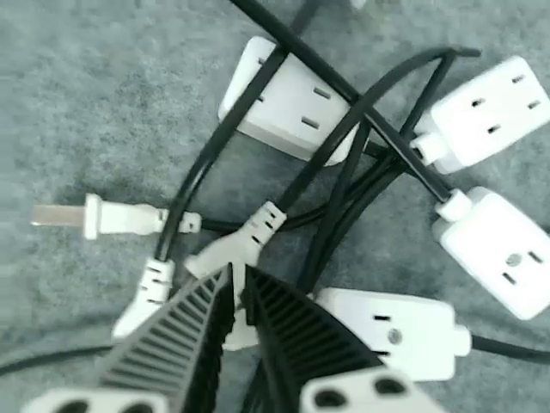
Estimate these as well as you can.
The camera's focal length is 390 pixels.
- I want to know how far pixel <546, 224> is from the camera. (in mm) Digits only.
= 177
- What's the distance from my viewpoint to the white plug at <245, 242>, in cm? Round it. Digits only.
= 14
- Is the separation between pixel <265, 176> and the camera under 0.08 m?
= Nope.
